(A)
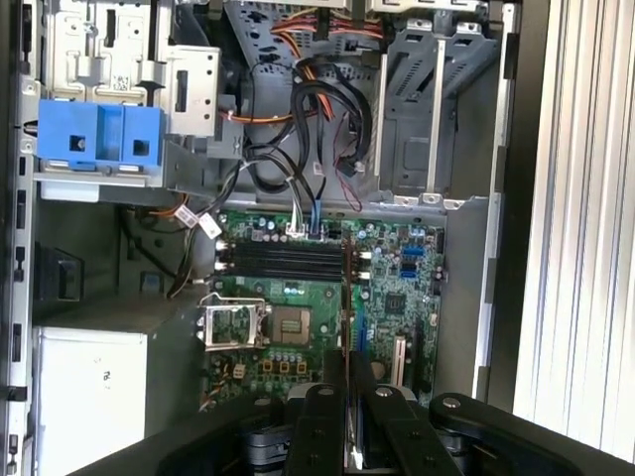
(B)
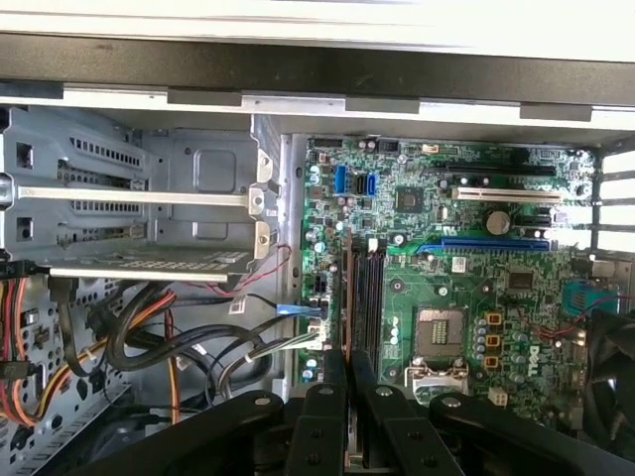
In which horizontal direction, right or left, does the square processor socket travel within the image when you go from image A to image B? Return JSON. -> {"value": "right"}
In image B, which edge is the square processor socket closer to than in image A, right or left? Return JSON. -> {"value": "right"}
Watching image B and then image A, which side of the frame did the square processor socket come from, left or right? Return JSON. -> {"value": "right"}
